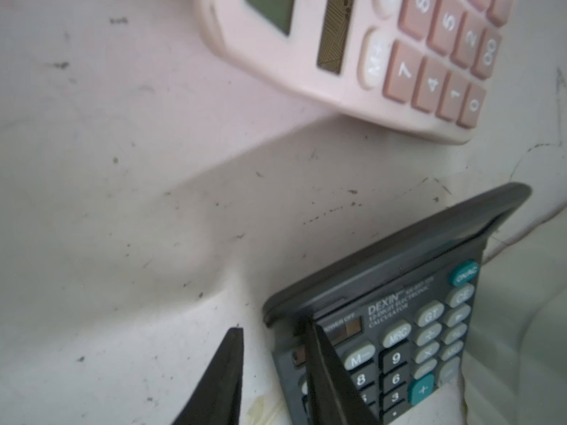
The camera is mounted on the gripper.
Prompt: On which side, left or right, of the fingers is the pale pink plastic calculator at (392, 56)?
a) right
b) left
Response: a)

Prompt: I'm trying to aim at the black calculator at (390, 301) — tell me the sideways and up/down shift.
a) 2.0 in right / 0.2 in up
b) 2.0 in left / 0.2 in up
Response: a)

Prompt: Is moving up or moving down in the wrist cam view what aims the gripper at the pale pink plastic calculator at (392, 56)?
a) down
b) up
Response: b)

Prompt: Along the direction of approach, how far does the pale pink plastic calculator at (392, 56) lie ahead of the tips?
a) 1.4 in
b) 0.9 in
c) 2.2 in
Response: a)

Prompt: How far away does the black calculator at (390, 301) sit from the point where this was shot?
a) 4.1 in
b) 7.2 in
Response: a)

